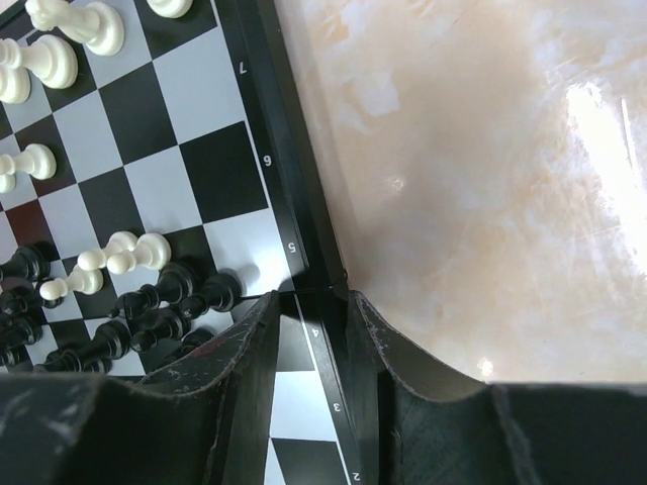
Question: Tell me if the gripper is on the right or left side of the white pawn at x=152, y=253 as shown in the photo. Format: JSON
Answer: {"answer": "right"}

Question: Which direction should the gripper move sideways to line up with the board at x=158, y=136? Format: JSON
Answer: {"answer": "left"}

Question: Camera directions only: what left/right, up/down and forward/back move takes the board at x=158, y=136 to the small cream pawn at x=86, y=282? In cm, please. No need to be exact. Use signs: + is right and up and forward. Format: JSON
Answer: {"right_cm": -5, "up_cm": -6, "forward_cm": 3}

Question: Suppose the gripper extends 4.2 cm forward. Do the fingertips end up beyond the point level with the white pawn at x=152, y=253? Format: JSON
Answer: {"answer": true}

Question: To place the board at x=158, y=136 at the white pawn at x=152, y=253, would a person move it down or up in the picture? Format: JSON
Answer: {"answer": "down"}

